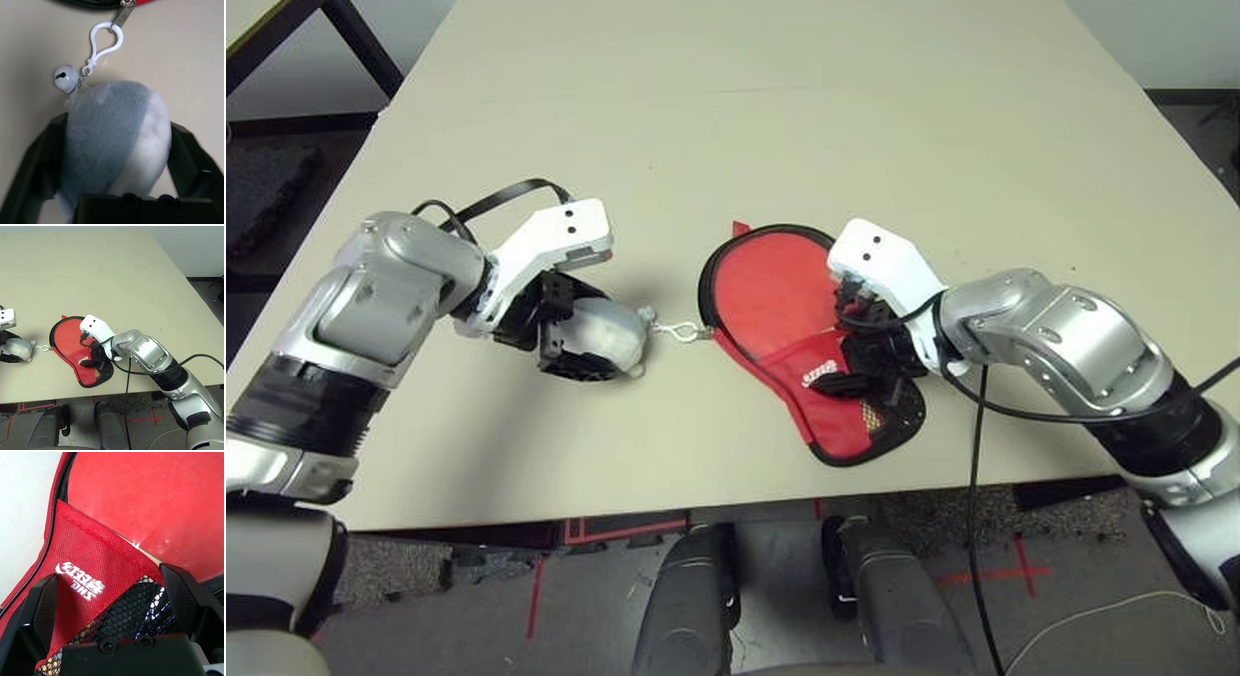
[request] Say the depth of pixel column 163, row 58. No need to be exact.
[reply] 7 inches.
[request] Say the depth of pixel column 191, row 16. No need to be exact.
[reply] 7 inches.
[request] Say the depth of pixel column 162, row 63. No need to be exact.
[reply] 7 inches.
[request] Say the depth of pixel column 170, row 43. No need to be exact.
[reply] 7 inches.
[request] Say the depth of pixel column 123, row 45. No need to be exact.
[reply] 7 inches.
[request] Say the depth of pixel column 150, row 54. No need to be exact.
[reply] 7 inches.
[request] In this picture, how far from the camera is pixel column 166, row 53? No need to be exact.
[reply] 7 inches.
